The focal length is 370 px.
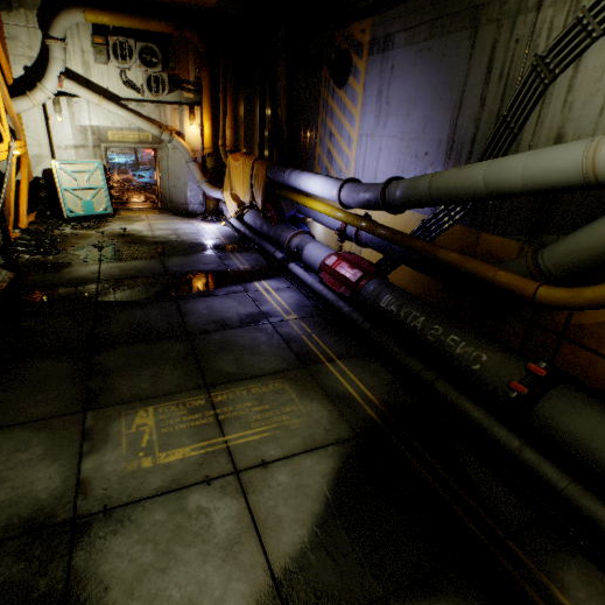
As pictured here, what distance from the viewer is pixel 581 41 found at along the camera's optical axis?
4.53 metres

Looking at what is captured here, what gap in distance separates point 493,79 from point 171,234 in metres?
9.66

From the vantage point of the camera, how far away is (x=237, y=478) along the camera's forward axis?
3.83 metres

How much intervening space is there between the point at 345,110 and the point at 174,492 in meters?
8.86

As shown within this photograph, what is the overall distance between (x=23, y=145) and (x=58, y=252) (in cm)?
532

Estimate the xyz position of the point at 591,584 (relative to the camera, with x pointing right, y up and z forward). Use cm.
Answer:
(234, -229, 326)

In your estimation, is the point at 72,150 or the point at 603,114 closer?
the point at 603,114

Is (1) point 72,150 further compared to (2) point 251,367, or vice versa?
(1) point 72,150

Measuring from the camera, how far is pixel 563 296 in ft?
13.7

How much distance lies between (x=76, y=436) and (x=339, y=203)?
594 centimetres

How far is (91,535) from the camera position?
317 centimetres

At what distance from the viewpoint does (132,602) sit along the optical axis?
2.78 metres

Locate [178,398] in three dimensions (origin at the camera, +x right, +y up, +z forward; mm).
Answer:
(-1636, -1244, 4851)

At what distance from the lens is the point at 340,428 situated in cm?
461

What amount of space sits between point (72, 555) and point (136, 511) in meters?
0.55

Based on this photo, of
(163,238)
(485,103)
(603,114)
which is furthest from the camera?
(163,238)

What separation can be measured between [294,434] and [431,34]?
6.96m

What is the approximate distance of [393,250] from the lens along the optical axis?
7015 mm

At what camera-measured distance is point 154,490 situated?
3.62 m

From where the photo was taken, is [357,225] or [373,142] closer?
[357,225]

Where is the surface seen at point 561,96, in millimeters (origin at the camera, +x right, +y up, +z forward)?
(3267, 2632, 4860)

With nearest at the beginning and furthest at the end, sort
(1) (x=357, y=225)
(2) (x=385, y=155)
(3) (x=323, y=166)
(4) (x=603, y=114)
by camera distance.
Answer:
(4) (x=603, y=114), (1) (x=357, y=225), (2) (x=385, y=155), (3) (x=323, y=166)

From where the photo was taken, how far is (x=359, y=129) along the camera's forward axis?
869 centimetres
